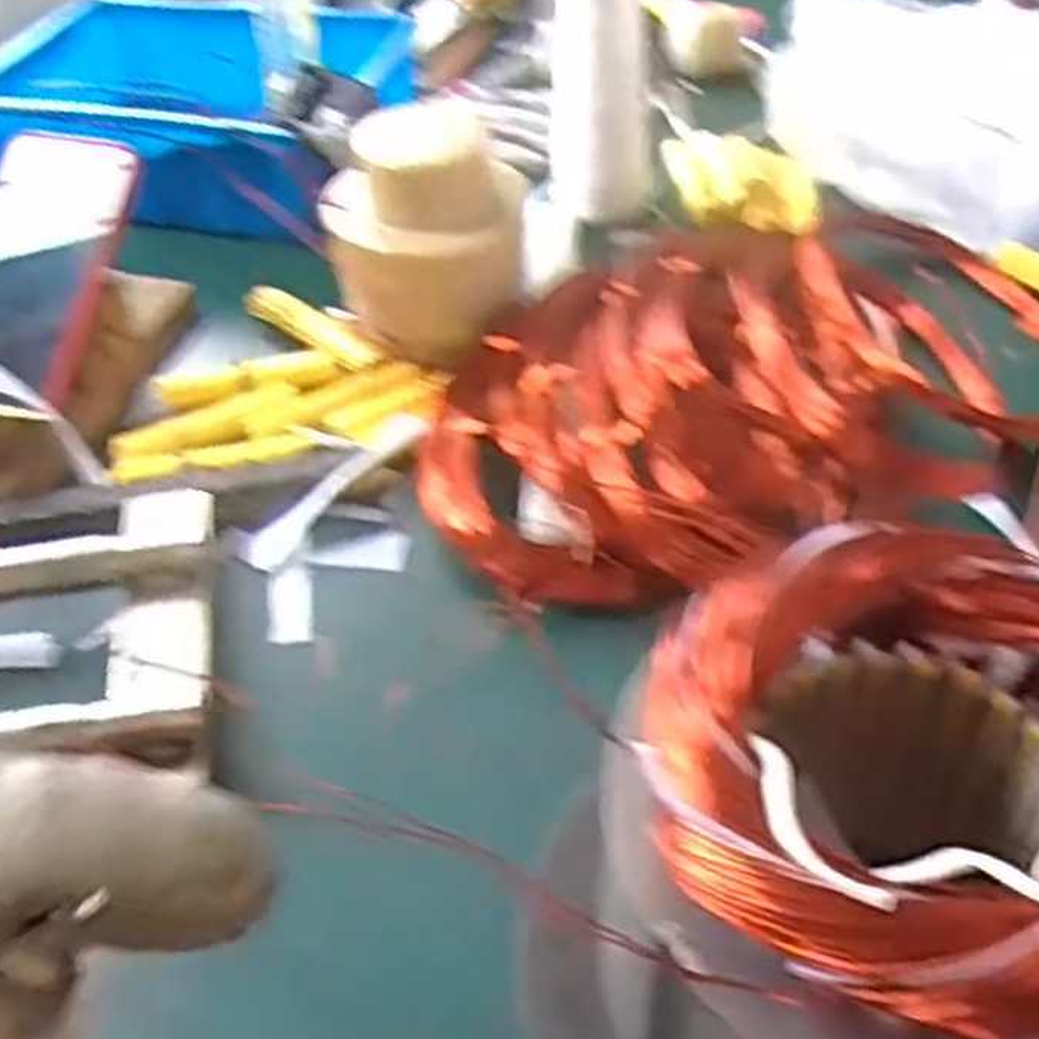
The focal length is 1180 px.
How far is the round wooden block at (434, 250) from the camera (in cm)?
65.6
